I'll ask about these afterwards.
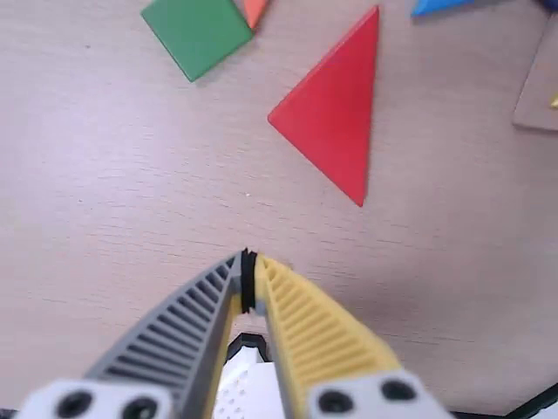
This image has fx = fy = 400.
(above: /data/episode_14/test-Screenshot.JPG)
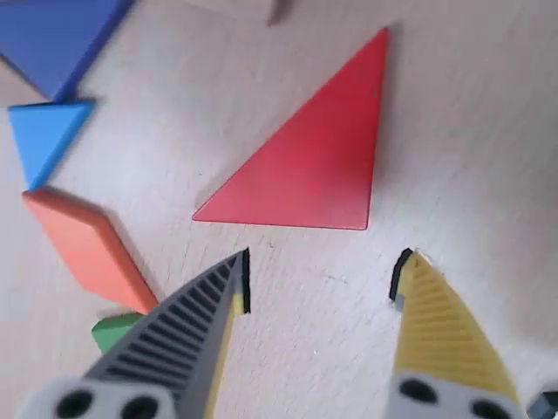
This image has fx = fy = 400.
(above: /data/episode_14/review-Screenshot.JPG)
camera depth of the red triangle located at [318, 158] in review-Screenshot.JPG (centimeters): 14.3
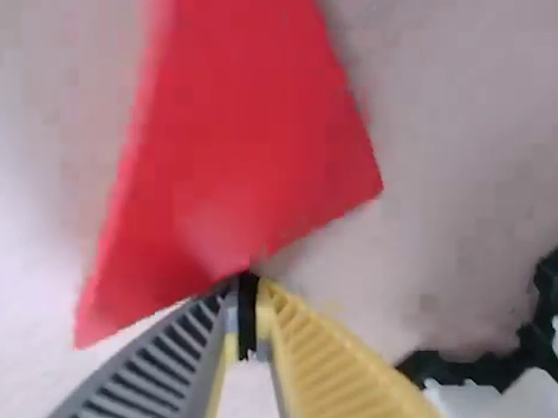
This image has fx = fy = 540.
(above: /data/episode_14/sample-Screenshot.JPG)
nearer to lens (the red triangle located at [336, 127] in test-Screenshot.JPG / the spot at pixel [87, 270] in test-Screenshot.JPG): red triangle located at [336, 127] in test-Screenshot.JPG
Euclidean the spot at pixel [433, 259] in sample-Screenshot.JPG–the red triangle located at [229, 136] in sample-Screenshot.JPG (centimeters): 7.5
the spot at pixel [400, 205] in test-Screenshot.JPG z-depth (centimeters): 21.3
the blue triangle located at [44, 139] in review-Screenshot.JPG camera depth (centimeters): 16.0
